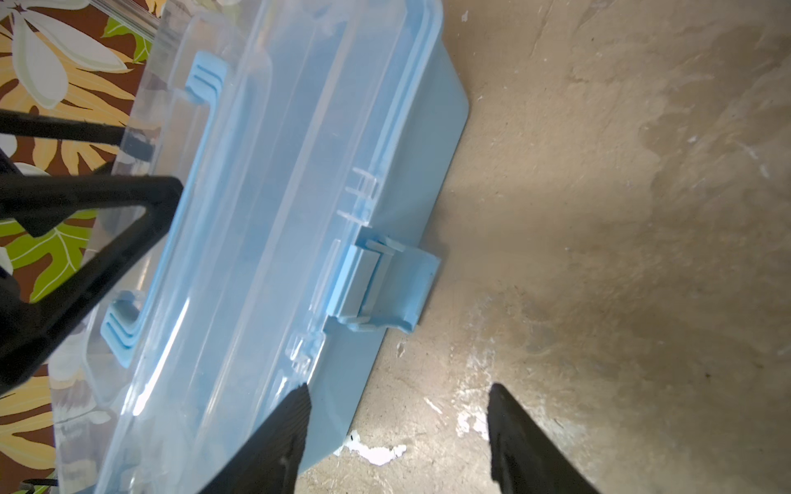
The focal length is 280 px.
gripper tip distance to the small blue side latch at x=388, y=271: 5.7 cm
